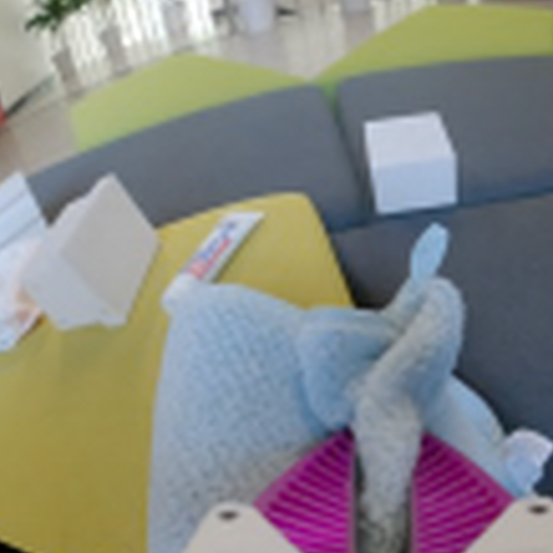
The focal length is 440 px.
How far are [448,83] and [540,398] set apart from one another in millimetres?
596

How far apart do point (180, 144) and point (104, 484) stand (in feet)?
1.957

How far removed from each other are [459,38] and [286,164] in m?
0.698

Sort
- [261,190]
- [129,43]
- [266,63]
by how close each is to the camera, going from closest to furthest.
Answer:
[261,190] → [266,63] → [129,43]

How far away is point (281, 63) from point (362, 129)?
224.3 centimetres

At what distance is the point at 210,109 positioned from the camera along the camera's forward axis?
2.704 feet

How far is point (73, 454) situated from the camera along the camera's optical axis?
26.3cm

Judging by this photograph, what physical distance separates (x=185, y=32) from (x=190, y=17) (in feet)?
1.414

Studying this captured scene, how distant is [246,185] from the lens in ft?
1.813

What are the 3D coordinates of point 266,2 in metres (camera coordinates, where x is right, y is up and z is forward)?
(-0.204, 2.378, 3.375)

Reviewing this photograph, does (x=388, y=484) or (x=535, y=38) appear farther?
(x=535, y=38)

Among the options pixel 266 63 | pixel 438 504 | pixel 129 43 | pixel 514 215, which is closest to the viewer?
pixel 438 504

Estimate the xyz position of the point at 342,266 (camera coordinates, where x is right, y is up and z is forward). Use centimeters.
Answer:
(5.8, 0.9, 39.1)

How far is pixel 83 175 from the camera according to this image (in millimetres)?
758

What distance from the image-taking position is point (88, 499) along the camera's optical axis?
23.5 cm

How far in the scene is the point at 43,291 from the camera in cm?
32.6

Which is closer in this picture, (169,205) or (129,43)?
(169,205)

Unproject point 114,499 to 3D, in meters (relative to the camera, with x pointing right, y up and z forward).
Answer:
(-0.106, -0.134, 0.232)

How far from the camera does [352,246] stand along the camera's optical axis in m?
0.408

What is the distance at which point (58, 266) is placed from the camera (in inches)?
12.02

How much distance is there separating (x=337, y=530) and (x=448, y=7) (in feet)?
5.194

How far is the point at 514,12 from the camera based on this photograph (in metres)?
1.068

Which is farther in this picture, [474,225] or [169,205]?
[169,205]
